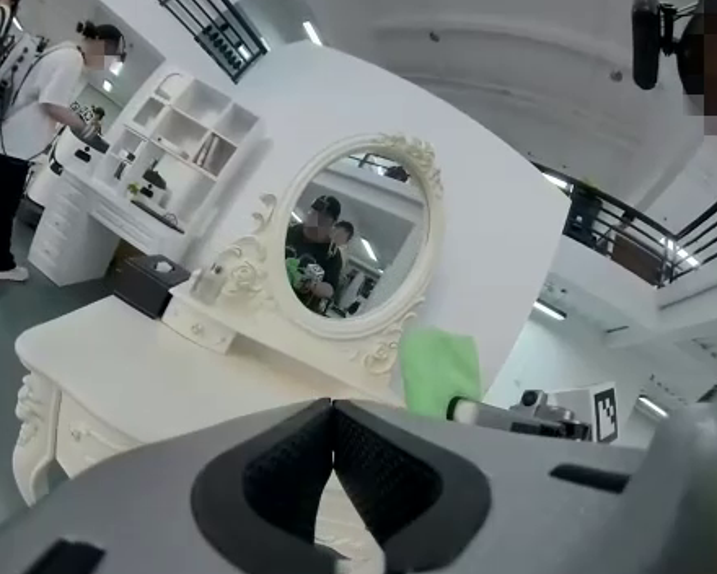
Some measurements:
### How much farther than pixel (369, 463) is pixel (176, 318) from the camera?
Roughly 15.4 inches.

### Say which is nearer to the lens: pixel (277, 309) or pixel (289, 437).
Should be pixel (289, 437).

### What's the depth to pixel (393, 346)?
It's about 32.9 inches away.

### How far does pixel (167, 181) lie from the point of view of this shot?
The depth is 89.5 inches.

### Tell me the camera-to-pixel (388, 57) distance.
It's about 146.8 inches away.

